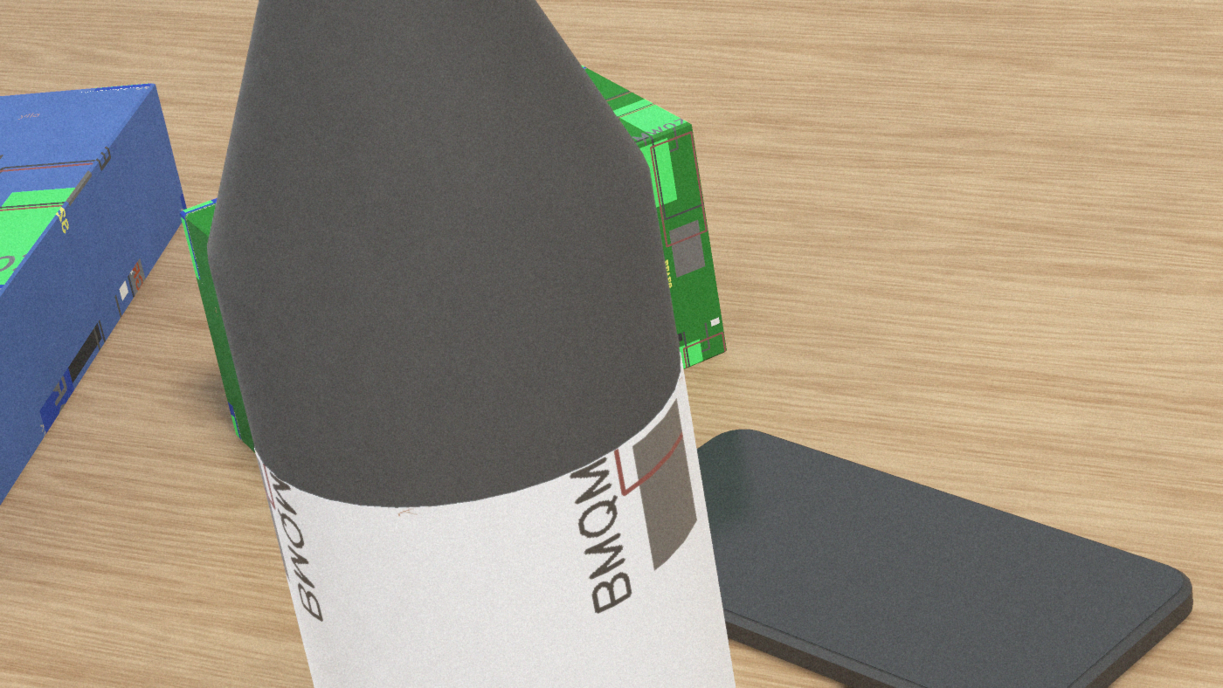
[request] how far is the phone located at (918, 578) from the surface at (958, 424) in real life
[reply] Roughly 8.6 cm in a straight line.
[request] Tell me the distance from the camera to the phone located at (918, 578).
[reply] 66.8 cm or so.
[request] Which lies at a shorter distance from the camera: the surface at (958, 424) or the surface at (162, 205)?
[reply] The surface at (958, 424), by the look of it.
[request] I want the one farther from the camera, the surface at (219, 354) or the surface at (672, 83).
[reply] The surface at (672, 83) is deeper.
[request] Tell me the distance from the viewpoint to the surface at (785, 444).
[reply] I'd estimate 73.3 cm.
[request] Estimate the distance from the camera to the surface at (673, 567).
[reply] 47.9 cm, roughly.
[request] Tell me the distance from the viewpoint to the surface at (995, 588).
[reply] Its depth is about 65.9 cm.
